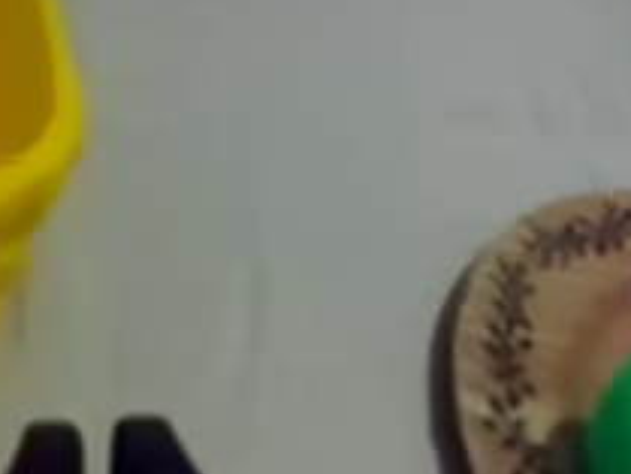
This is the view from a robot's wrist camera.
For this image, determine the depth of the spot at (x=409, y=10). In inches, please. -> The spot at (x=409, y=10) sits about 26.0 in away.
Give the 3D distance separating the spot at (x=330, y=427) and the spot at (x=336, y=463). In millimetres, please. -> Roughly 16 mm in a straight line.
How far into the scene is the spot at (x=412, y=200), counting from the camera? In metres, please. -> Roughly 0.521 m.
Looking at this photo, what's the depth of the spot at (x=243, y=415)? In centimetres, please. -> 39.3 cm or so.
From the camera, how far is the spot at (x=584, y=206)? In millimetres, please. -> It's about 541 mm away.
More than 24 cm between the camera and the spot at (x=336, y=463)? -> yes
